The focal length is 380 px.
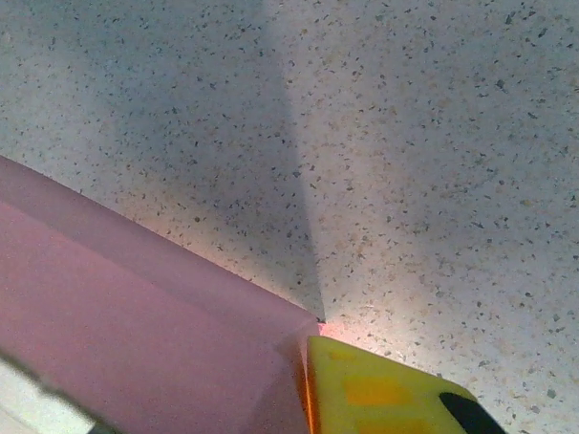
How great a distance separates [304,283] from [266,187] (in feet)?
0.20

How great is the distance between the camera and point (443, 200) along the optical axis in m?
0.18

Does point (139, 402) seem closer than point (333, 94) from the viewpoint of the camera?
Yes

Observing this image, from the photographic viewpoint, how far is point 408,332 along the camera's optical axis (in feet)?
0.62

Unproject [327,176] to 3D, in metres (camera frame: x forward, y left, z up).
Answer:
(0.207, -0.021, 0.022)

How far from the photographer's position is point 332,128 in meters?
0.21

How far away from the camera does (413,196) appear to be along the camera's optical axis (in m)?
0.19

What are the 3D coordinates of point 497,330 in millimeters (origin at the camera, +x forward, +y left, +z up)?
(175, -98, -53)

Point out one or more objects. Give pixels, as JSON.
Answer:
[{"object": "pink wall", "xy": [125, 336]}]

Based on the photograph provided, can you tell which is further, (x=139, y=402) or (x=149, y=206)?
(x=149, y=206)

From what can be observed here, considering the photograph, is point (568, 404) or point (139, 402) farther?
point (568, 404)

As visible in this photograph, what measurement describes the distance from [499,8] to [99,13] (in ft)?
0.87

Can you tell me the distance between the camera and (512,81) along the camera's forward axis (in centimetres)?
17.7

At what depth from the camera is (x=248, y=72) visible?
0.745ft

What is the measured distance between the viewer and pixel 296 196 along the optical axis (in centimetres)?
21.3

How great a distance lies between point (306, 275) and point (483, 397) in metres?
0.10

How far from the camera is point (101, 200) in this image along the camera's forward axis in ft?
0.87

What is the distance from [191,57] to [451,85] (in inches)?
6.31
